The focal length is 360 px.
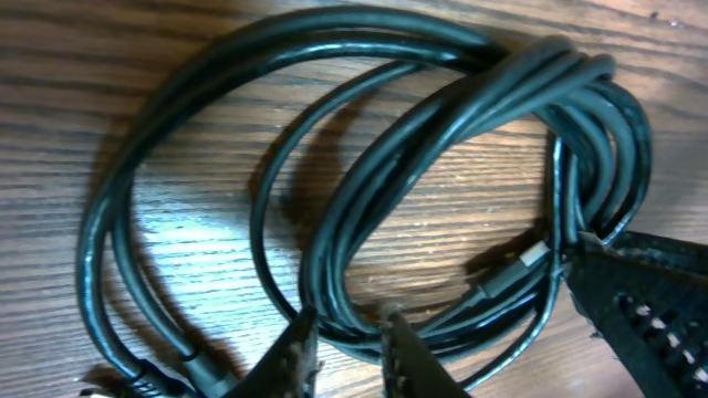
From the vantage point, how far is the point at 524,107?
78 mm

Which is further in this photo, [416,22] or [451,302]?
[451,302]

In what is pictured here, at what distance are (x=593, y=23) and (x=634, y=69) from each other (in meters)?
0.03

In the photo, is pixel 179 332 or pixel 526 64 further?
pixel 179 332

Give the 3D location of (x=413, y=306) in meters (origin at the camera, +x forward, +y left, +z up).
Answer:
(0.144, -0.023, -0.043)

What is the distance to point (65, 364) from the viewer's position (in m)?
0.10

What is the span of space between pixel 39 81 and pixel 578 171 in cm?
14.3

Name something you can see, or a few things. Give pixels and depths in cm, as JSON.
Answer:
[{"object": "small plug", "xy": [520, 265], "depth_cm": 13.4}]

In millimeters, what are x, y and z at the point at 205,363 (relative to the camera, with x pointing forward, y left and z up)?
(113, 48, -52)

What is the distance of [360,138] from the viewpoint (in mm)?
93

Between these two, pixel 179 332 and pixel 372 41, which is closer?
pixel 372 41

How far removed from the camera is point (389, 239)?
11.7cm

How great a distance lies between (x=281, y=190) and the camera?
94mm

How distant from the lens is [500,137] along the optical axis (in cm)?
10.9

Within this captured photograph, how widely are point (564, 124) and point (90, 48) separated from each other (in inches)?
4.43

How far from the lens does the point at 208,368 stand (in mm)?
114

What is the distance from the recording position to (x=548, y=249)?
0.14 metres

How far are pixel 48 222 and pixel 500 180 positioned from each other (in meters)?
0.12
